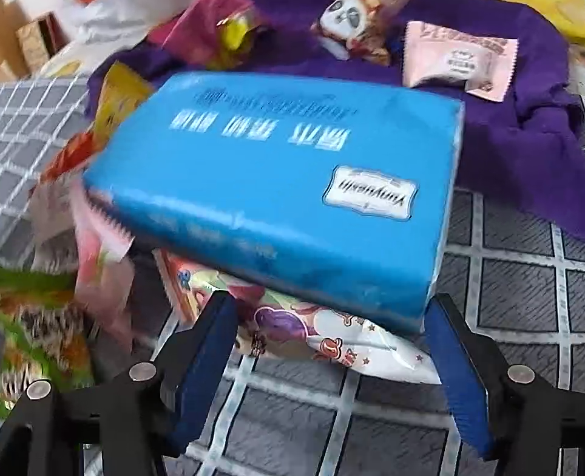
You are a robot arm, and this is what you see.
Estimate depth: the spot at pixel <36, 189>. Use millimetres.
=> Roughly 199 mm from the viewpoint.
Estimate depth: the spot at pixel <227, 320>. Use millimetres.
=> Roughly 111 mm from the viewpoint.
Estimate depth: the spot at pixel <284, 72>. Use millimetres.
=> Roughly 262 mm from the viewpoint.
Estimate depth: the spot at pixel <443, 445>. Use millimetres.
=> Roughly 114 mm from the viewpoint.
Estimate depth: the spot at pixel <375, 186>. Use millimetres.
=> Roughly 113 mm from the viewpoint.
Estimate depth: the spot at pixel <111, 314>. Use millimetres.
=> Roughly 150 mm from the viewpoint.
